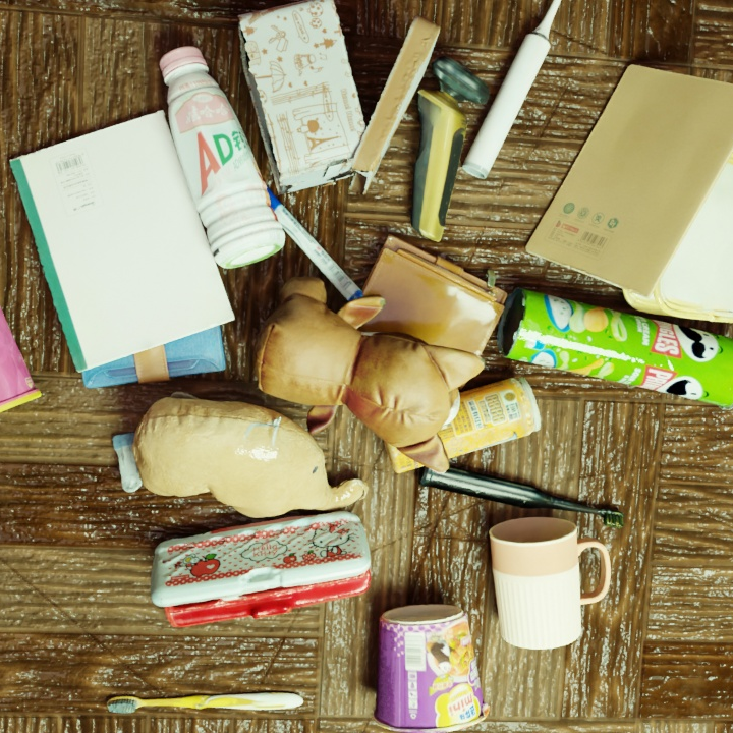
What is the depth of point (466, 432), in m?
0.867
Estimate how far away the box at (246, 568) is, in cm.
87.0
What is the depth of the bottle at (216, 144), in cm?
84.4
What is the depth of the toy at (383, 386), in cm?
84.0
